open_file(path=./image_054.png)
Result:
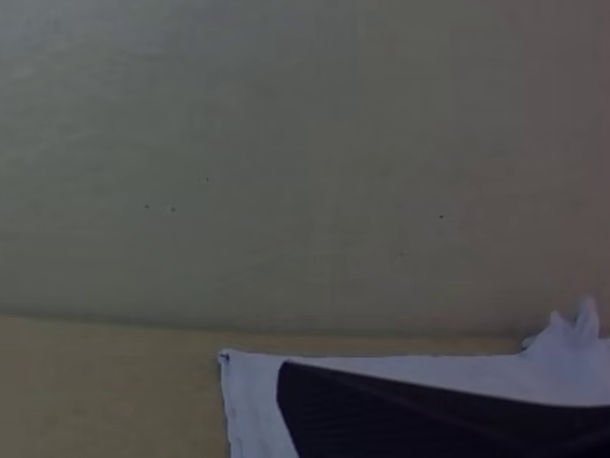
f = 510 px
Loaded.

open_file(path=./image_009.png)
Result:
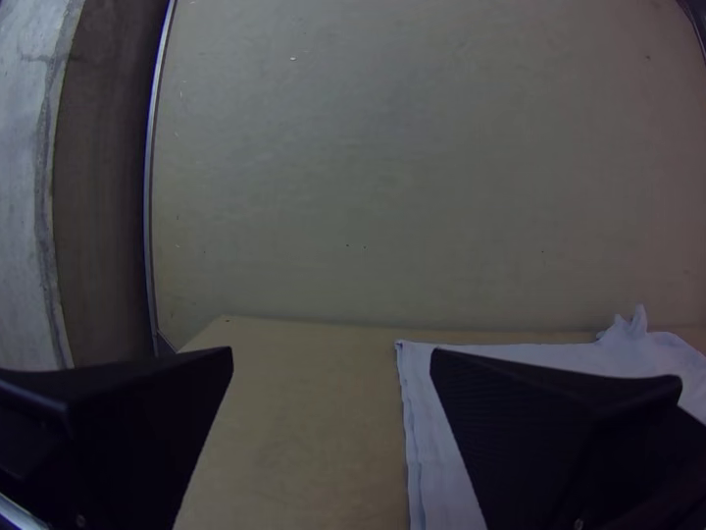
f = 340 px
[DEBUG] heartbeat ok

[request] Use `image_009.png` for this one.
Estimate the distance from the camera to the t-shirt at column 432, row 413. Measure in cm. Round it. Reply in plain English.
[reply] 31 cm from the camera.
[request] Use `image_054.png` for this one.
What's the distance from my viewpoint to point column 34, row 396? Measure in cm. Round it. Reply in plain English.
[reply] Looks like 33 cm.
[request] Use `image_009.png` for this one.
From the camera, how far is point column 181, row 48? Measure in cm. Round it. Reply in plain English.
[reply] Roughly 50 cm from the viewpoint.
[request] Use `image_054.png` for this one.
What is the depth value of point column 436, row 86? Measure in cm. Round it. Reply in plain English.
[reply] That's 61 cm.
